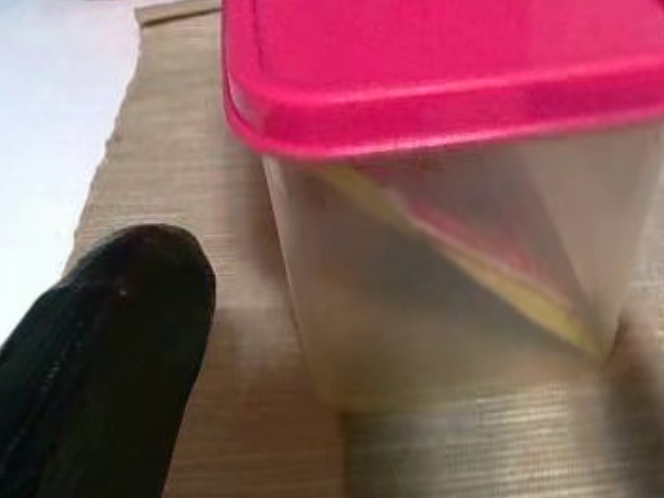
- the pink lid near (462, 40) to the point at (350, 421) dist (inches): 2.6
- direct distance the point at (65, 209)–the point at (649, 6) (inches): 5.3
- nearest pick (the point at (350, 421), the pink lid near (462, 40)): pink lid near (462, 40)
